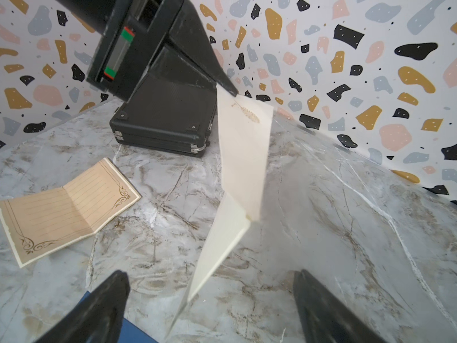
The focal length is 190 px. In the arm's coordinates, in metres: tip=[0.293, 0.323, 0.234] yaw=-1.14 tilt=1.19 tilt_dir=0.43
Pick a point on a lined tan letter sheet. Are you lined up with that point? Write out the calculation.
Lined tan letter sheet: pixel (60, 214)
Going straight down, the gripper lands at: (209, 326)
Error right in the picture ≈ -0.258 m
Error up in the picture ≈ 0.137 m
Picture right, in the arm's axes = (cos(yaw), sin(yaw)) = (cos(-1.14), sin(-1.14)) = (0.418, -0.909)
Picture up, in the arm's axes = (-sin(yaw), cos(yaw)) = (0.909, 0.418)
Move = error right × picture right + error up × picture up = -0.258 × (0.418, -0.909) + 0.137 × (0.909, 0.418) = (0.017, 0.292) m
Goal = tip + move = (0.293, 0.323) + (0.017, 0.292) = (0.310, 0.615) m
Length of the move = √(0.017² + 0.292²) = 0.292 m
Lined up (within 0.02 m)? 0.292 ≥ 0.02, so no
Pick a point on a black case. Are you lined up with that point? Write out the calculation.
Black case: pixel (164, 118)
Going straight down, the gripper lands at: (209, 326)
Error right in the picture ≈ -0.103 m
Error up in the picture ≈ 0.326 m
Picture right, in the arm's axes = (cos(yaw), sin(yaw)) = (cos(-1.14), sin(-1.14)) = (0.418, -0.909)
Picture up, in the arm's axes = (-sin(yaw), cos(yaw)) = (0.909, 0.418)
Move = error right × picture right + error up × picture up = -0.103 × (0.418, -0.909) + 0.326 × (0.909, 0.418) = (0.253, 0.230) m
Goal = tip + move = (0.293, 0.323) + (0.253, 0.230) = (0.546, 0.553) m
Length of the move = √(0.253² + 0.230²) = 0.342 m
Lined up (within 0.02 m)? 0.342 ≥ 0.02, so no
